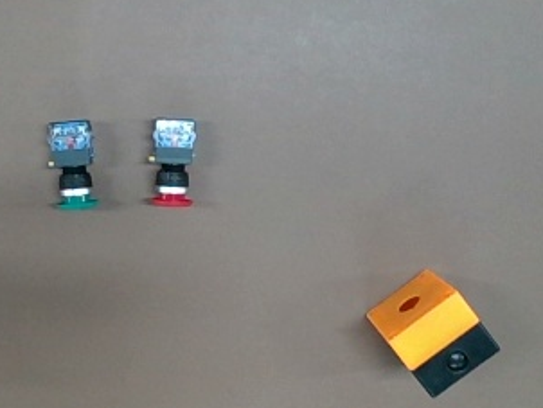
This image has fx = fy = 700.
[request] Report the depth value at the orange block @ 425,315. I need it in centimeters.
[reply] 57.8 cm
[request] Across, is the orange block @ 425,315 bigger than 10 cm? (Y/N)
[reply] N
